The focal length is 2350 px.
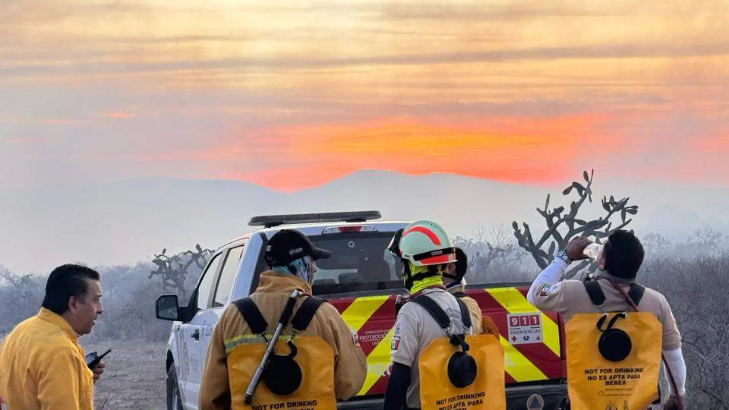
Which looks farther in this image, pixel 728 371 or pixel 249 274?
pixel 728 371

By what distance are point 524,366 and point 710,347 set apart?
51.4ft

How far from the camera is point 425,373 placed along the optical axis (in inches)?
423

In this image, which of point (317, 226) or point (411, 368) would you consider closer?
point (411, 368)

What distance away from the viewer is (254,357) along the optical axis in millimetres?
11070

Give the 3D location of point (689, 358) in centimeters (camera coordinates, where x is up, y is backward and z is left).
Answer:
(-187, -2855, -395)

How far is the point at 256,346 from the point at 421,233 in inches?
37.1

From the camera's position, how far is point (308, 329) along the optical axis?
36.7 ft

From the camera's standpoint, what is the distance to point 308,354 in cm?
1108

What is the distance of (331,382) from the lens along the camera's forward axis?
1117cm

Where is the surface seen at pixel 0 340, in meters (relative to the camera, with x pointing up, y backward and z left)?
(-3.35, -58.03, 8.98)

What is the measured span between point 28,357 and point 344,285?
6.54 metres

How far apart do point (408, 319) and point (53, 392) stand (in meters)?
1.92

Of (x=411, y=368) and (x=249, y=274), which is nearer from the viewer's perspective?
(x=411, y=368)

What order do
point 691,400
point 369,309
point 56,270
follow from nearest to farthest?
point 56,270 < point 369,309 < point 691,400

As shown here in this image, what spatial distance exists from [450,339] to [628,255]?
161cm

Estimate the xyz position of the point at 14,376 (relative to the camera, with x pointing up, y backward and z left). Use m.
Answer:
(-0.73, -10.01, 1.49)

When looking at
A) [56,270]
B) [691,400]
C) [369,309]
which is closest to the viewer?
[56,270]

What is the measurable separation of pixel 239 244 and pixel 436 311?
271 inches

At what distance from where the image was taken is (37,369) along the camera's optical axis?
32.4ft

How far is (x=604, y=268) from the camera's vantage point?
40.3ft

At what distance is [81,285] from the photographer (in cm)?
1051

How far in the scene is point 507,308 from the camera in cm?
1491
